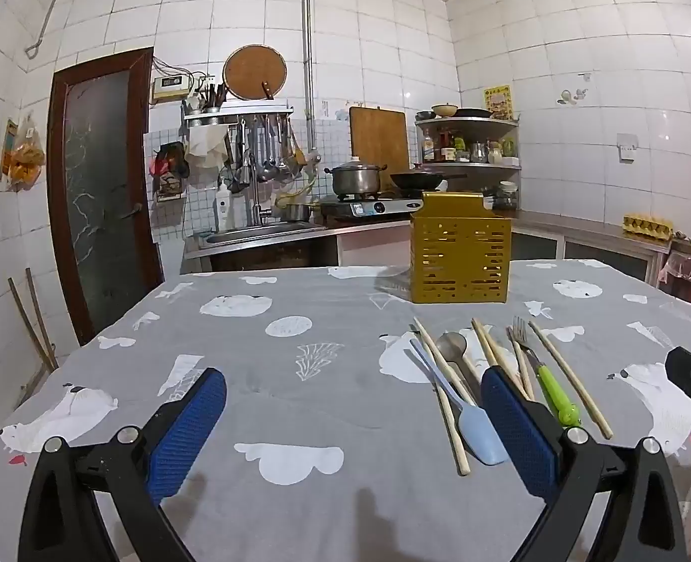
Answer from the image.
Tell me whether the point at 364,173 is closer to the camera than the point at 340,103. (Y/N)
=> Y
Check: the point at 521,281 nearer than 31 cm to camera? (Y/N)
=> N
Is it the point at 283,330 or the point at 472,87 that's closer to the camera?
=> the point at 283,330
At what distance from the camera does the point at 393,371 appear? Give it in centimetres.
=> 29 cm
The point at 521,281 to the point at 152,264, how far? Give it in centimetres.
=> 165 cm
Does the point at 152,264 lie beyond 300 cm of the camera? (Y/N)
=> N
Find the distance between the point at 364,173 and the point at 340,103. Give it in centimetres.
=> 64 cm
